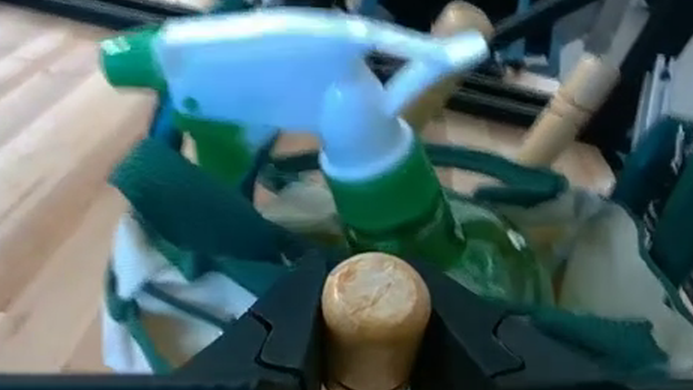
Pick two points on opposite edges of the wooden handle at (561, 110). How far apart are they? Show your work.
True size ≈ 1.9 cm
Edges: (549, 102), (583, 126)
Size in the image = √((583 - 549)² + (126 - 102)²) = 42 px
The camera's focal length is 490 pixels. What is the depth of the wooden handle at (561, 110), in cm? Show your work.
Depth = focal length × true size / size in the image = 490 × 1.9 / 42 = 22.2 cm
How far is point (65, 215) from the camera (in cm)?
33.6
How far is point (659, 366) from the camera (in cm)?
14.2
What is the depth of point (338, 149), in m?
0.14
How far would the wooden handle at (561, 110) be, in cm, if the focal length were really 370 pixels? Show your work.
Depth = focal length × true size / size in the image = 370 × 1.9 / 42 = 16.7 cm
